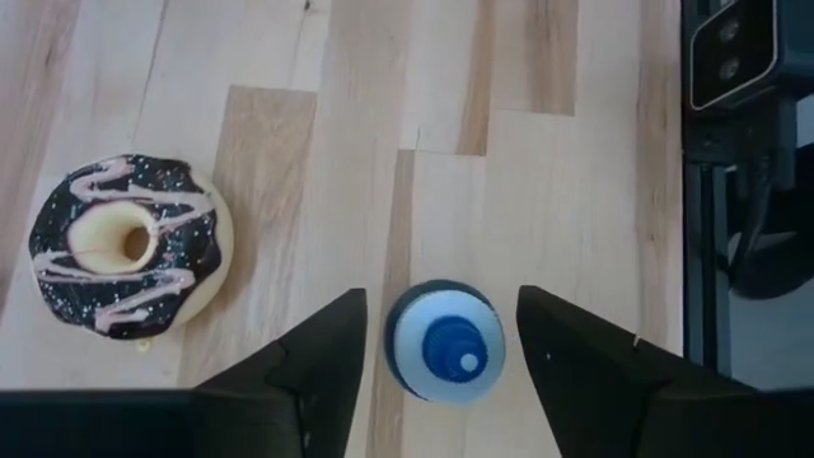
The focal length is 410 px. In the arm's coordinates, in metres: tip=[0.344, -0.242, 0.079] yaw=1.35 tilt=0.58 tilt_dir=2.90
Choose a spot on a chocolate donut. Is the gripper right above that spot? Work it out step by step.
Chocolate donut: pixel (127, 244)
Where the gripper would land: (430, 315)
Offset right in the image ~ -0.131 m
Offset up in the image ~ 0.029 m
Image right, in the arm's axes = (cos(yaw), sin(yaw)) = (cos(1.35), sin(1.35)) = (0.219, 0.976)
Image up, in the arm's axes = (-sin(yaw), cos(yaw)) = (-0.976, 0.219)
Move = offset right * image right + offset up * image up = -0.131 * (0.219, 0.976) + 0.029 * (-0.976, 0.219) = (-0.057, -0.122) m
Goal = tip + move = (0.344, -0.242) + (-0.057, -0.122) = (0.287, -0.364) m
Length of the move = sqrt((-0.057)**2 + (-0.122)**2) = 0.135 m
Lined up (within 0.02 m)? 0.135 >= 0.02, so no
